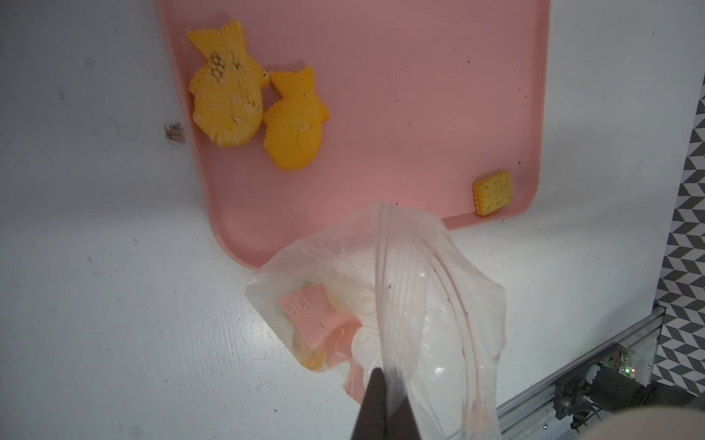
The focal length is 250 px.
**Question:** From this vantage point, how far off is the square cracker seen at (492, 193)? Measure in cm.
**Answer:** That's 25.0 cm.

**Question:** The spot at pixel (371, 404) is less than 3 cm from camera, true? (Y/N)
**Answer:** N

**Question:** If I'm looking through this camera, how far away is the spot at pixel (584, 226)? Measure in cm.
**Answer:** That's 35.9 cm.

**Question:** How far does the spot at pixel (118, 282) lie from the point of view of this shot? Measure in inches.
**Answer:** Depth: 5.8 in.

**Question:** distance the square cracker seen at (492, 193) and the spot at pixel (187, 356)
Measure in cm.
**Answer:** They're about 28.7 cm apart.

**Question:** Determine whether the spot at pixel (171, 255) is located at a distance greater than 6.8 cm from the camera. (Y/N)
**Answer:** Y

